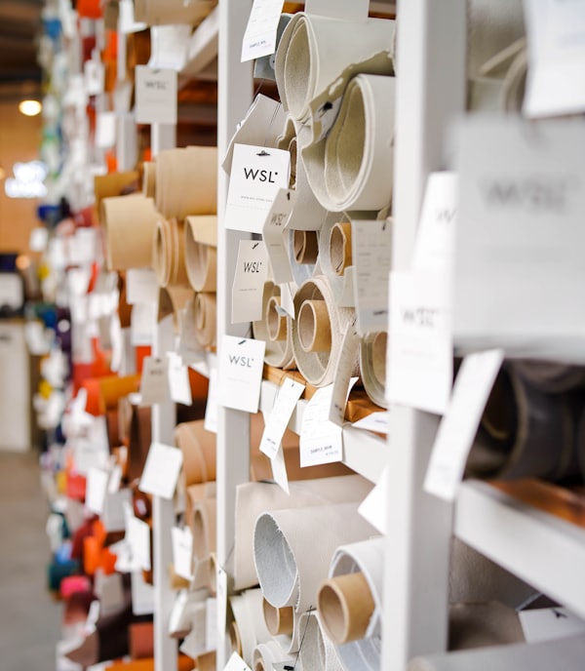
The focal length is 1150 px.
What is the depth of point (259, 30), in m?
1.308
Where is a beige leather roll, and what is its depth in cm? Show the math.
Position in the image: (319, 332)
Opposite edges: (316, 276), (321, 385)
Apparent span = sqrt((321 - 316)^2 + (385 - 276)^2) = 109 px
True span ≈ 11.7 cm
Depth = focal length * true span / apparent span = 1150 * 11.7 / 109 = 123.4 cm
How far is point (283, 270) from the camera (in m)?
1.293
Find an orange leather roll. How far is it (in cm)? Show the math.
Position in the image: (196, 452)
Opposite edges: (191, 421), (201, 482)
Apparent span = sqrt((201 - 191)^2 + (482 - 421)^2) = 62 px
True span ≈ 9.8 cm
Depth = focal length * true span / apparent span = 1150 * 9.8 / 62 = 181.8 cm
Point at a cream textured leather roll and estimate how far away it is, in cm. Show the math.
Position in the image: (356, 149)
Opposite edges: (338, 211), (376, 75)
Apparent span = sqrt((376 - 338)^2 + (211 - 75)^2) = 141 px
True span ≈ 13.7 cm
Depth = focal length * true span / apparent span = 1150 * 13.7 / 141 = 111.7 cm
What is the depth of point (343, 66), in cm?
112.5
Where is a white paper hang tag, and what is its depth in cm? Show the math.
Position in the image: (460, 423)
Opposite edges: (437, 495), (487, 351)
Apparent span = sqrt((487 - 437)^2 + (495 - 351)^2) = 152 px
True span ≈ 11.3 cm
Depth = focal length * true span / apparent span = 1150 * 11.3 / 152 = 85.5 cm
